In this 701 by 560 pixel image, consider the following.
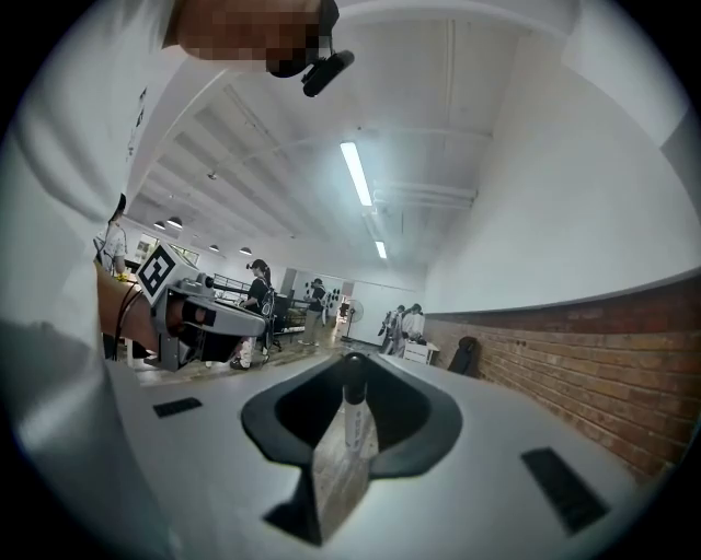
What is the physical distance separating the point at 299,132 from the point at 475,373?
3595mm

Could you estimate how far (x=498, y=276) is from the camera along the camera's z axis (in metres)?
1.060

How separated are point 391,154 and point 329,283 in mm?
4345

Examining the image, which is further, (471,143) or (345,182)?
(345,182)

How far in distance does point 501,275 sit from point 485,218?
2.315 ft

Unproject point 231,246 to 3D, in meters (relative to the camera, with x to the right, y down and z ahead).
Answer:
(-4.799, -1.229, 5.594)

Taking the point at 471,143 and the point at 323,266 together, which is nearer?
the point at 471,143

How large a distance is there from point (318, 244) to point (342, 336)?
3.254m

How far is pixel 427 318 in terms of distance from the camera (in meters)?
4.514

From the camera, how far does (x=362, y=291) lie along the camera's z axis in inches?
209.37

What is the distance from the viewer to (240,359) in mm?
1866

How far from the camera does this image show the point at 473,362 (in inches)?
54.08

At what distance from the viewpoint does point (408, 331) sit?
9.054 ft

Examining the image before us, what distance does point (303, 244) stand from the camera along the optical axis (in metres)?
5.729

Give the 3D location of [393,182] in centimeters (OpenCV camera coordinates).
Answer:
(49.8, -118.9, 185.3)

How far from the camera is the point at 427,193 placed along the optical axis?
185.4 centimetres

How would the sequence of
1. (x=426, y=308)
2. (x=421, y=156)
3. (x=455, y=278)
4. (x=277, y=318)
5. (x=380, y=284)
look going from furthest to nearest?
(x=380, y=284), (x=426, y=308), (x=277, y=318), (x=455, y=278), (x=421, y=156)
